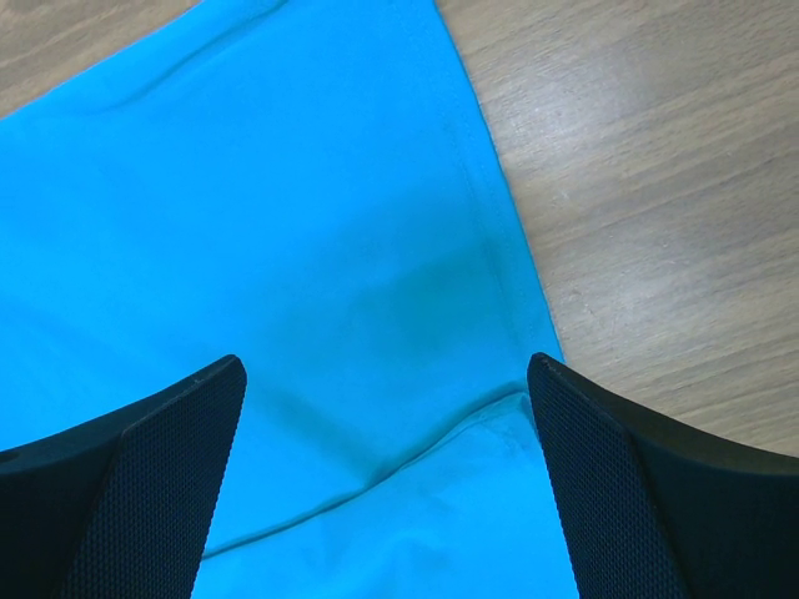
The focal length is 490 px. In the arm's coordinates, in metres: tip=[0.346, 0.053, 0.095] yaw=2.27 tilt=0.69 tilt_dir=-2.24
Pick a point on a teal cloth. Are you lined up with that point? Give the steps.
Teal cloth: at (270, 187)
Spot straight below the gripper: (417, 310)
Gap right in the image ≈ -0.066 m
Gap up in the image ≈ 0.057 m
Image right, in the arm's axes = (cos(yaw), sin(yaw)) = (cos(2.27), sin(2.27)) = (-0.644, 0.765)
Image up, in the arm's axes = (-sin(yaw), cos(yaw)) = (-0.765, -0.644)
Move = gap right · image right + gap up · image up = -0.066 · (-0.644, 0.765) + 0.057 · (-0.765, -0.644) = (-0.001, -0.087) m
Target = tip + move = (0.346, 0.053) + (-0.001, -0.087) = (0.345, -0.034) m
Length of the move = √((-0.001)² + (-0.087)²) = 0.087 m
Lined up (within 0.02 m)? 0.087 ≥ 0.02, so no
